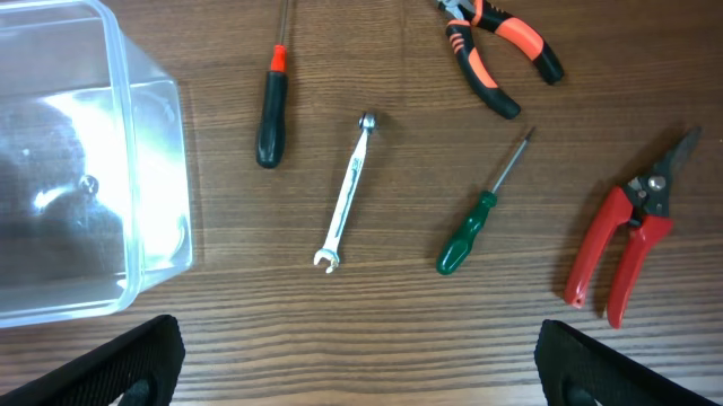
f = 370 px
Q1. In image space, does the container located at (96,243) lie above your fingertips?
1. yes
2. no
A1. 1

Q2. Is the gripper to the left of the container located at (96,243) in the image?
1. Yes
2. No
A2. 2

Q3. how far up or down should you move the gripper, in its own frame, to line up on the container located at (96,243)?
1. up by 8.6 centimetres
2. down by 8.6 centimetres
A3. 2

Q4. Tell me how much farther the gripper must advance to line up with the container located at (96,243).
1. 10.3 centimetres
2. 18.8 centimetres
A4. 2

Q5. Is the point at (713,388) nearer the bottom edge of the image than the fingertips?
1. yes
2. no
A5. 1

